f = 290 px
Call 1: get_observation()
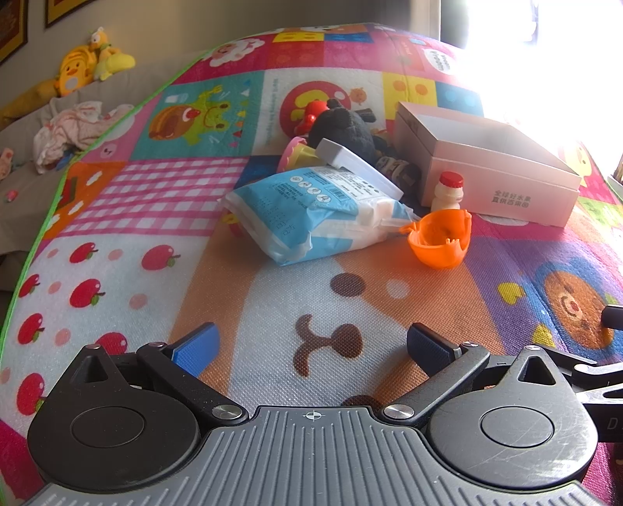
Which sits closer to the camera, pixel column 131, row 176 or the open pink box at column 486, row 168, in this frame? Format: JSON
{"answer": "open pink box at column 486, row 168"}
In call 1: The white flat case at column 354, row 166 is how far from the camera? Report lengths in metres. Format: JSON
{"answer_m": 0.212}
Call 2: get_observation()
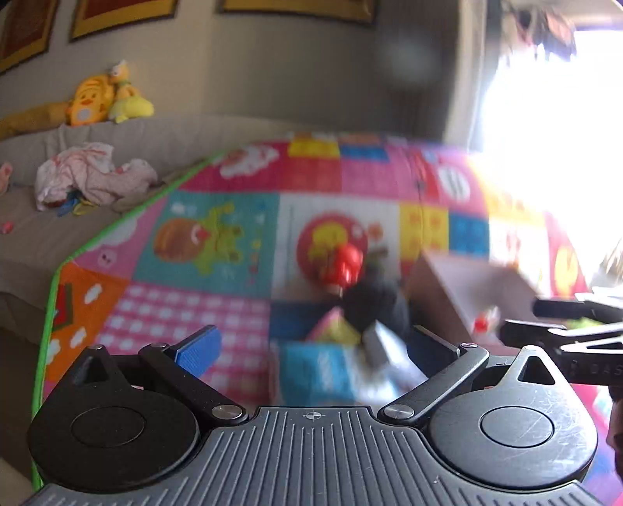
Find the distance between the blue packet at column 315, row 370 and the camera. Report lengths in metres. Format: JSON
{"answer_m": 0.222}
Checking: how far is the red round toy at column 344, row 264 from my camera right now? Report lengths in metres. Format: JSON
{"answer_m": 0.380}
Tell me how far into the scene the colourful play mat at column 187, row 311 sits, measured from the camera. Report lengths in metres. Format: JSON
{"answer_m": 0.324}
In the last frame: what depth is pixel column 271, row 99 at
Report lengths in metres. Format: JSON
{"answer_m": 1.107}
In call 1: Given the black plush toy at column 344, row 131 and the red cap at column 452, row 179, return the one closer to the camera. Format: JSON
{"answer": "red cap"}
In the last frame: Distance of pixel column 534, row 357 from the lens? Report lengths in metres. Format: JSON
{"answer_m": 0.075}
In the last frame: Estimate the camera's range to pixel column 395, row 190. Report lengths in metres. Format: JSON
{"answer_m": 0.480}
